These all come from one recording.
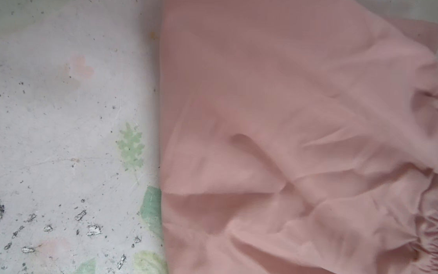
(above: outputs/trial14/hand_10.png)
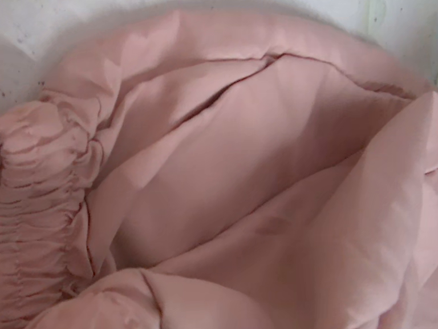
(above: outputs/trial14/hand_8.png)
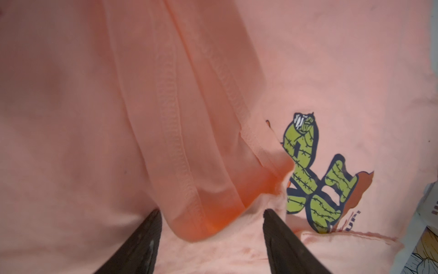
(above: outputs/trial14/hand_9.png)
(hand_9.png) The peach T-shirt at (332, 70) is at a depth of 0.13 meters.
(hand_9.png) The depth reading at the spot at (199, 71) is 0.09 meters.
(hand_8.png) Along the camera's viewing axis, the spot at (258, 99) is 0.21 meters out.
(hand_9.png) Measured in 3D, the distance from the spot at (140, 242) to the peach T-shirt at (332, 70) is 0.17 meters.
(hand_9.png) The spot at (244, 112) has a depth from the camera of 0.10 meters.
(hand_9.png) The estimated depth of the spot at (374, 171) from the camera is 0.20 meters.
